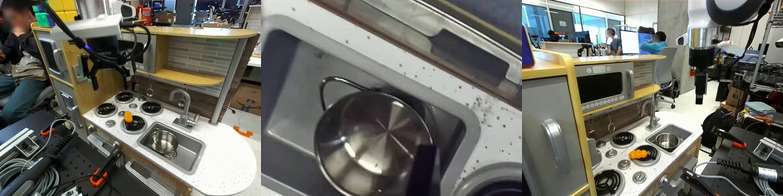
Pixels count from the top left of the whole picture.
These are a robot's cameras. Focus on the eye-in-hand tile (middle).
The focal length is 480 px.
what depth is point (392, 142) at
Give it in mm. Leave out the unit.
538
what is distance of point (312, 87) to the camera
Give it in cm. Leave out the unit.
59.3
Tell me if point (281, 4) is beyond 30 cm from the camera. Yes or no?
yes
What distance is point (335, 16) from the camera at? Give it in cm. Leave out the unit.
50.0
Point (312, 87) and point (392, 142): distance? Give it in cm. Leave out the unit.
12.3
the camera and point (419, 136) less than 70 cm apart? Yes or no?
yes
